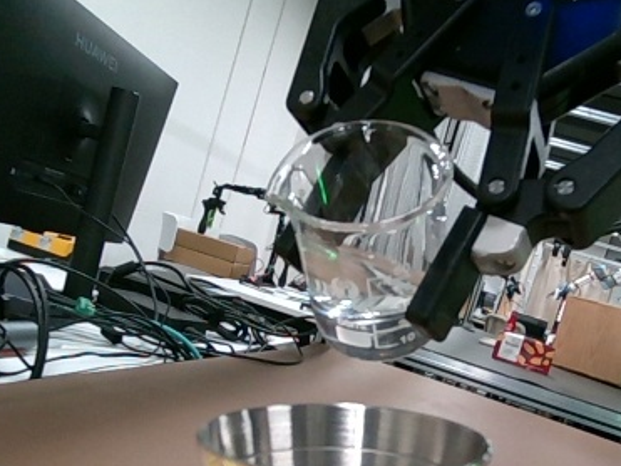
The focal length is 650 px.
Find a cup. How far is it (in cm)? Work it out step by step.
Location: (364, 188)
Endpoints: (343, 353), (366, 121)
Span in the image = sqrt((366 - 343)^2 + (353 - 121)^2) = 233 px
Actual span ≈ 7.8 cm
Distance from the camera = focal length * actual span / span in the image = 650 * 7.8 / 233 = 21.8 cm
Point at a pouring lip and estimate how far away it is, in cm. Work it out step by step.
Location: (444, 163)
Endpoints: (273, 176), (452, 176)
Span in the image = 452 - 273 = 179 px
Actual span ≈ 5.9 cm
Distance from the camera = focal length * actual span / span in the image = 650 * 5.9 / 179 = 21.4 cm
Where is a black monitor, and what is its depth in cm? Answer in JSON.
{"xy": [24, 113], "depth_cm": 83.2}
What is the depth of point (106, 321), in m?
0.85
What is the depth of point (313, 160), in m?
0.21
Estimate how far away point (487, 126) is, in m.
0.23
